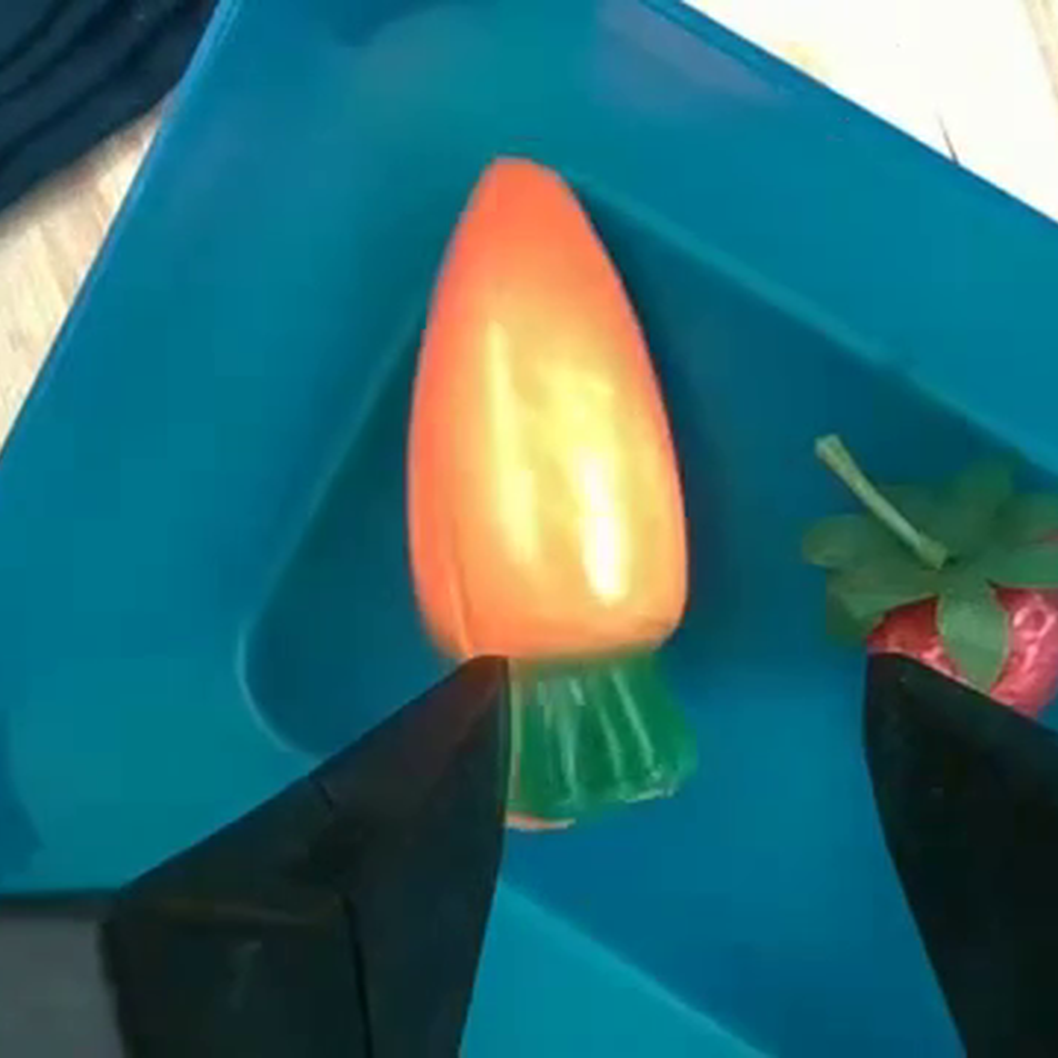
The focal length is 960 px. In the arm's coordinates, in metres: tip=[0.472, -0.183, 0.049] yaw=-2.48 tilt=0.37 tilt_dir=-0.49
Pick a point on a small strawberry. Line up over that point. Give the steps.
Small strawberry: pixel (959, 586)
Where the gripper would land: (718, 636)
Error right in the image: about 0.032 m
Error up in the image: about 0.010 m
Image right, in the arm's axes = (cos(yaw), sin(yaw)) = (cos(-2.48), sin(-2.48)) = (-0.789, -0.614)
Image up, in the arm's axes = (-sin(yaw), cos(yaw)) = (0.614, -0.789)
Move = error right * image right + error up * image up = 0.032 * (-0.789, -0.614) + 0.010 * (0.614, -0.789) = (-0.019, -0.028) m
Target = tip + move = (0.472, -0.183) + (-0.019, -0.028) = (0.453, -0.211) m
Length of the move = sqrt((-0.019)^2 + (-0.028)^2) = 0.034 m
Lined up already (within 0.02 m)? 0.034 >= 0.02, so no
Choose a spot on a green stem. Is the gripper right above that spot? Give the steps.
Green stem: pixel (830, 445)
Where the gripper would land: (718, 636)
Error right in the image: about 0.017 m
Error up in the image: about 0.030 m
Image right, in the arm's axes = (cos(yaw), sin(yaw)) = (cos(-2.48), sin(-2.48)) = (-0.789, -0.614)
Image up, in the arm's axes = (-sin(yaw), cos(yaw)) = (0.614, -0.789)
Move = error right * image right + error up * image up = 0.017 * (-0.789, -0.614) + 0.030 * (0.614, -0.789) = (0.005, -0.034) m
Target = tip + move = (0.472, -0.183) + (0.005, -0.034) = (0.477, -0.217) m
Length of the move = sqrt(0.005^2 + (-0.034)^2) = 0.034 m
Lined up (within 0.02 m)? 0.034 >= 0.02, so no
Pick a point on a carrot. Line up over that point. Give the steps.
Carrot: pixel (548, 539)
Where the gripper would land: (718, 636)
Error right in the image: about -0.021 m
Error up in the image: about 0.016 m
Image right, in the arm's axes = (cos(yaw), sin(yaw)) = (cos(-2.48), sin(-2.48)) = (-0.789, -0.614)
Image up, in the arm's axes = (-sin(yaw), cos(yaw)) = (0.614, -0.789)
Move = error right * image right + error up * image up = -0.021 * (-0.789, -0.614) + 0.016 * (0.614, -0.789) = (0.026, 0.000) m
Target = tip + move = (0.472, -0.183) + (0.026, 0.000) = (0.498, -0.183) m
Length of the move = sqrt(0.026^2 + 0.000^2) = 0.026 m
Lined up already (within 0.02 m)? 0.026 >= 0.02, so no
